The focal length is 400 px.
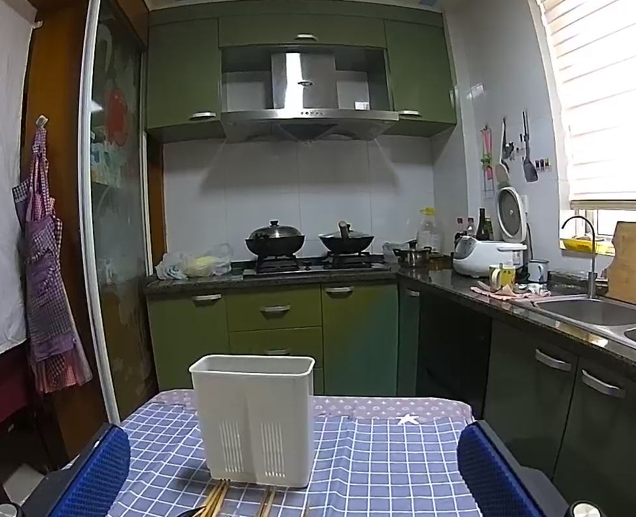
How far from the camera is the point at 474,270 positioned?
1682mm

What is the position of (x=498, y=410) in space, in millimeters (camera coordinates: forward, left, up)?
(1094, -570, -448)

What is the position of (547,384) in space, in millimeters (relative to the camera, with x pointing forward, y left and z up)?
(864, -589, -293)

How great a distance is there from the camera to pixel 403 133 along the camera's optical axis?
2.488 meters

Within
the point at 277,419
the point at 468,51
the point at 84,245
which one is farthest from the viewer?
the point at 468,51

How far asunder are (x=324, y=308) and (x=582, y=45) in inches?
70.47

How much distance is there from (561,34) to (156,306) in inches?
93.16

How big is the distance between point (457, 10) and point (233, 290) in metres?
2.200

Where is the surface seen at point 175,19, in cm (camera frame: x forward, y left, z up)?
(194.1, 78.0, 142.4)

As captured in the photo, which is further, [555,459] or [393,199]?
[393,199]

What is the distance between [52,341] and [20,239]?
1.385ft

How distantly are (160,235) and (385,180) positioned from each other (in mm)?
1451

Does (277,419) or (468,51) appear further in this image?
(468,51)

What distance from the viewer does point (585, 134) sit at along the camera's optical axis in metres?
1.374

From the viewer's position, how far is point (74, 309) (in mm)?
1331

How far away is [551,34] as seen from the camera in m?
1.443

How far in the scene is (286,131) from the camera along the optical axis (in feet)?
7.520

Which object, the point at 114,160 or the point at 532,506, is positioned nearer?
the point at 532,506

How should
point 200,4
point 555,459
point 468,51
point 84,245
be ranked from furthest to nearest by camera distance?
point 468,51, point 200,4, point 84,245, point 555,459

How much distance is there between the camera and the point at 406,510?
0.390 metres

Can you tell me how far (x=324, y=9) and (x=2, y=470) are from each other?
3.047 meters

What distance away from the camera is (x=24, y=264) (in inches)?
49.43

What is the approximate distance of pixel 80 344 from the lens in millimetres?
1325
